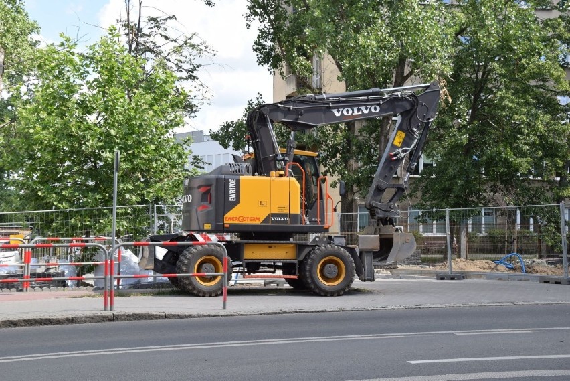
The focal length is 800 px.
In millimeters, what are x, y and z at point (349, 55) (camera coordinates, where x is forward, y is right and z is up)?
(26406, 2139, 4477)

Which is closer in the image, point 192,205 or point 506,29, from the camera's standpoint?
point 192,205

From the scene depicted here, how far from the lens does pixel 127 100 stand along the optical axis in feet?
69.2

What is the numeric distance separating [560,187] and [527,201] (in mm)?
2312

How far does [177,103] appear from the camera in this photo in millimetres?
22844

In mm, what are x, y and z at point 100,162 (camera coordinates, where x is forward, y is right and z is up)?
(21031, -4863, 741)

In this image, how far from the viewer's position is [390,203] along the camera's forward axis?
18078 millimetres

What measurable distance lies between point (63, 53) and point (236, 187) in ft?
26.1

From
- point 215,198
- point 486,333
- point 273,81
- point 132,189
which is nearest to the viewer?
point 486,333

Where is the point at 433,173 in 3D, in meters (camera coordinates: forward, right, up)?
(32.06, 5.96, 0.67)

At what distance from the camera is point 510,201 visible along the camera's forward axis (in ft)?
102

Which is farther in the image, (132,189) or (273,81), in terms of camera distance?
(273,81)

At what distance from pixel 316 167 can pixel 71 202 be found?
23.7 feet

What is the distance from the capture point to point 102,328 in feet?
36.9

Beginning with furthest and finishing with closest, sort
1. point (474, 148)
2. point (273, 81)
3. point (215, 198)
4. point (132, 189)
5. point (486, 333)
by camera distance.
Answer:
1. point (273, 81)
2. point (474, 148)
3. point (132, 189)
4. point (215, 198)
5. point (486, 333)

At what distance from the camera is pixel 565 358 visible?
26.9 feet

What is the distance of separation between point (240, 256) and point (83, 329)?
17.9ft

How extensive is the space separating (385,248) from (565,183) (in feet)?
59.3

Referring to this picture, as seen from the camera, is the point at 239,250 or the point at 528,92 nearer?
the point at 239,250

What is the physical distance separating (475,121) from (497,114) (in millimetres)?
1433

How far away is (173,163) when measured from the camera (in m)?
21.8

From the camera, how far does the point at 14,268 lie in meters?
16.2

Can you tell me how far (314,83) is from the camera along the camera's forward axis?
126 ft
